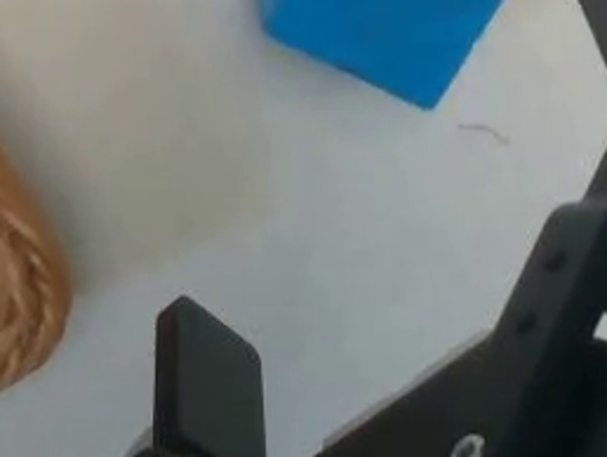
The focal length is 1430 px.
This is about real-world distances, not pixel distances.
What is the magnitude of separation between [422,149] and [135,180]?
0.279ft

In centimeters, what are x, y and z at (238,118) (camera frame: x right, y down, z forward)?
(-1.9, -3.1, 41.8)

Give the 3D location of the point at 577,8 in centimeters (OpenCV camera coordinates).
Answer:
(7.5, -6.0, 40.9)

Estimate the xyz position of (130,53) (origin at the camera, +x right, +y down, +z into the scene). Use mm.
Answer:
(-48, -49, 404)

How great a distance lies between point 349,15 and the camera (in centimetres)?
34.9

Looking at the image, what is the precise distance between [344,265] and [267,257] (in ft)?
0.08

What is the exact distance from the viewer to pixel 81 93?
40.8cm

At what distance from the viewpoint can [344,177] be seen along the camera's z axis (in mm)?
431

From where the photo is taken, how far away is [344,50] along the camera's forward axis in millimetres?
354

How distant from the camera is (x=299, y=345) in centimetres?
46.0

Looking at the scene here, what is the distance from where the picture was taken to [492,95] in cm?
42.1

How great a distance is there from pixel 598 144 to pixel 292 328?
0.11 m

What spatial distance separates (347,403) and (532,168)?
10.1 centimetres

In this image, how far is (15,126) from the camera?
412 millimetres

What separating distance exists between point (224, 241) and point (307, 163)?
3.6 centimetres

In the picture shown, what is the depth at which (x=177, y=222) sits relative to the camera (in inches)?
17.04

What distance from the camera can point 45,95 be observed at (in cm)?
40.8
